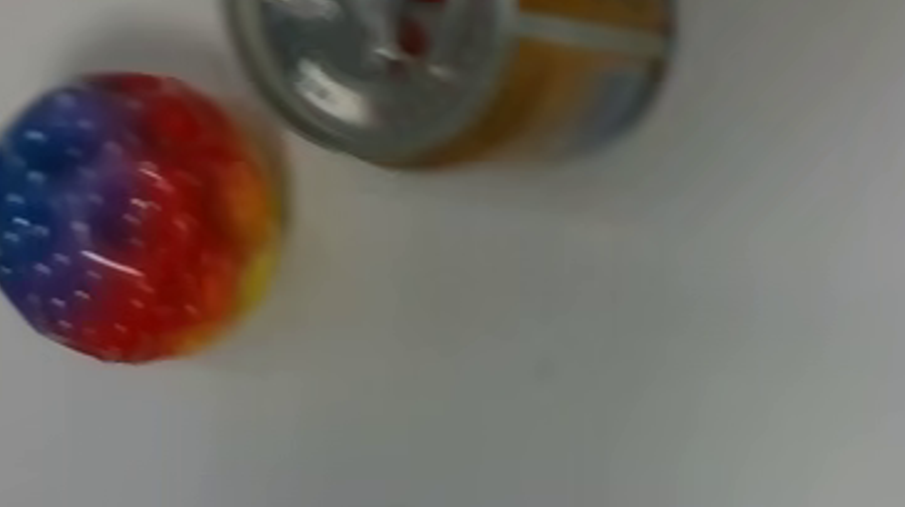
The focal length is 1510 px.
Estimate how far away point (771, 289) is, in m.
0.344
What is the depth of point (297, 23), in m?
0.274
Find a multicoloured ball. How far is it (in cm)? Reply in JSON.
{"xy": [125, 217], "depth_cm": 33.6}
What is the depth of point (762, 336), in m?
0.346
